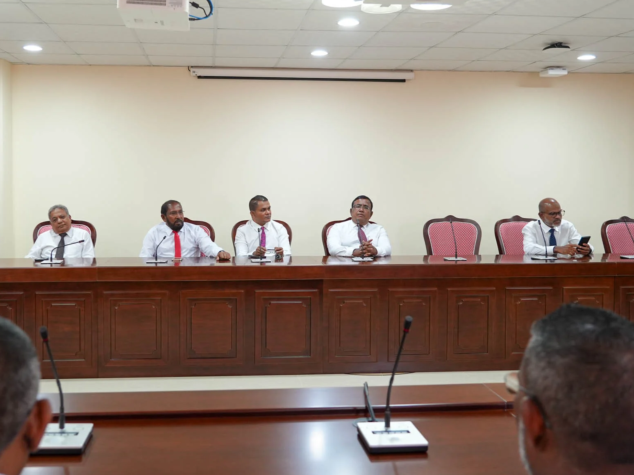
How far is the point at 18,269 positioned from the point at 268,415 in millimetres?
2831

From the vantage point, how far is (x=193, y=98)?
252 inches

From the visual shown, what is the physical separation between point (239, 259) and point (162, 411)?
3.00 m

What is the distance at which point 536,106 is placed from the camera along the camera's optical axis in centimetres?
703

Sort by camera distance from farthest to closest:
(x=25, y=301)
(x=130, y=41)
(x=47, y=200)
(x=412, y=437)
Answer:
1. (x=47, y=200)
2. (x=130, y=41)
3. (x=25, y=301)
4. (x=412, y=437)

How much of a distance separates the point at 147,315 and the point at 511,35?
12.9ft

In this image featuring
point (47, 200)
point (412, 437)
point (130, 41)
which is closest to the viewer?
point (412, 437)

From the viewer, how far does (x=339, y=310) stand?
13.5 feet

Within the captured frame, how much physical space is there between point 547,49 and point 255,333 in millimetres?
4034

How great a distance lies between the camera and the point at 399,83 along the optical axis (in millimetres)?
6772

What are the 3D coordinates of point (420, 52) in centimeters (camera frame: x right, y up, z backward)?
(103, 185, -580)

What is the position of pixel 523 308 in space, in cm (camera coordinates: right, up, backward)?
(151, -52, -433)

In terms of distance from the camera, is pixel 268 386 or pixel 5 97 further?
pixel 5 97

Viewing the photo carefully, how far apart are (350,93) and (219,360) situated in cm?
385

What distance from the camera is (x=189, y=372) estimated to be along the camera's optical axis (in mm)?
3963

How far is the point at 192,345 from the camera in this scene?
3965 millimetres

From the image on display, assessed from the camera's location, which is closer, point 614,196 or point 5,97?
point 5,97

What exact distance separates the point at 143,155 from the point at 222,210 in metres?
1.08

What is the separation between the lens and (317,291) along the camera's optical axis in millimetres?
4072

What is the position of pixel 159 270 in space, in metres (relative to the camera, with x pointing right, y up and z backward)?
(-1.07, -0.22, -3.85)

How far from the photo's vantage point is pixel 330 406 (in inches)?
65.1

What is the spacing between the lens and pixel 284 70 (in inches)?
252

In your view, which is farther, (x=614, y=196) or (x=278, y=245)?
(x=614, y=196)
